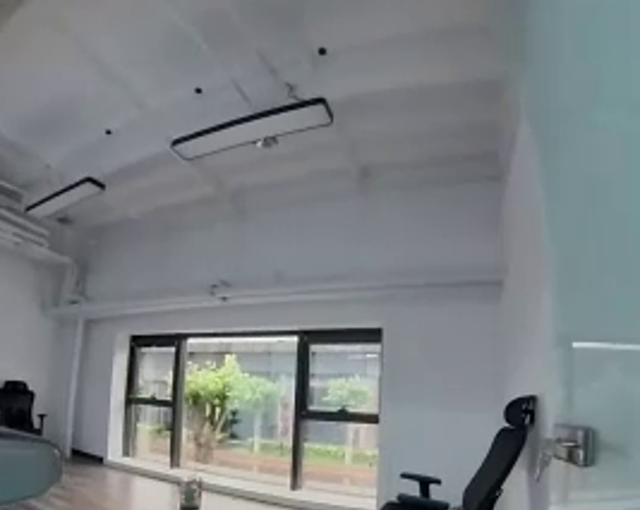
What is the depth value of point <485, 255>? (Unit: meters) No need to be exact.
2.92 m.

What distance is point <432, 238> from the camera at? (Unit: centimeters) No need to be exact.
315 cm.

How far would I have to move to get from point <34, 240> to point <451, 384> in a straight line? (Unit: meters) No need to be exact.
5.15 m.

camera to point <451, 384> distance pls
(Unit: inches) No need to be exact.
109 in.

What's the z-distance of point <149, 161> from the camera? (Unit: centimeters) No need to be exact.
357 cm.

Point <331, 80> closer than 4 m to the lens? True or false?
True.

